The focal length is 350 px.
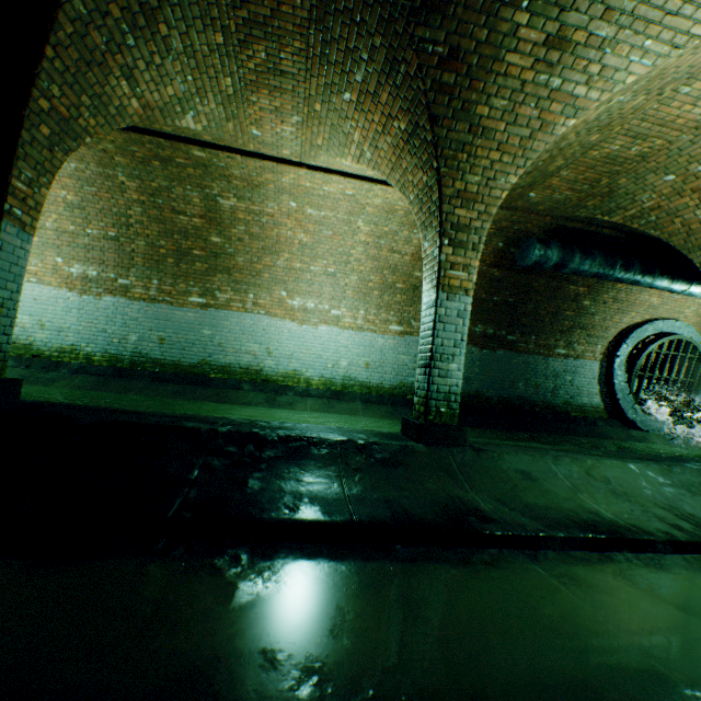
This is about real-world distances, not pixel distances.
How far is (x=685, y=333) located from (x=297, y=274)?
11.5m

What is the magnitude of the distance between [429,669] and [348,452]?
7.10 ft

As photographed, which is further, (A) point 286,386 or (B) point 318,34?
(A) point 286,386

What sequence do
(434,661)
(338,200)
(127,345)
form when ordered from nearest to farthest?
(434,661), (338,200), (127,345)

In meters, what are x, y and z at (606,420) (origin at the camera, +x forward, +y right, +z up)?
(10.26, 7.48, -2.04)

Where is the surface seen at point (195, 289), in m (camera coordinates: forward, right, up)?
(8.42, -3.72, 1.46)

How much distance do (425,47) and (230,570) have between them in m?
4.62

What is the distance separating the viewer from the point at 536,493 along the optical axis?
3521 mm

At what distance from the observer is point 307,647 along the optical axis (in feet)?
4.94

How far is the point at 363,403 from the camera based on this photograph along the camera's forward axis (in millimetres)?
8844

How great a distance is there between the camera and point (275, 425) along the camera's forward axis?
4.11m

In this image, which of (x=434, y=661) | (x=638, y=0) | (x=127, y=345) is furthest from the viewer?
(x=127, y=345)

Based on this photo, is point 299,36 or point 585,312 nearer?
point 299,36

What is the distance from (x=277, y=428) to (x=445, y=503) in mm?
1904

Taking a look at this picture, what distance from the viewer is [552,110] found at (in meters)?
3.78

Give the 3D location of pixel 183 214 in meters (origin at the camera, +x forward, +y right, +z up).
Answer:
(7.80, -3.72, 3.03)

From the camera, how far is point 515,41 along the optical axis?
3354 millimetres

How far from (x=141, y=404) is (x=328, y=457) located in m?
5.09

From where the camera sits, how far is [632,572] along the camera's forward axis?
8.29 feet

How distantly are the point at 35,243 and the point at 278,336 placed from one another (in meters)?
5.67

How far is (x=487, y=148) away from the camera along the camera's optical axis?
396 cm

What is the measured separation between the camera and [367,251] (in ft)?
28.2

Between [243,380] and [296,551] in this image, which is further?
[243,380]
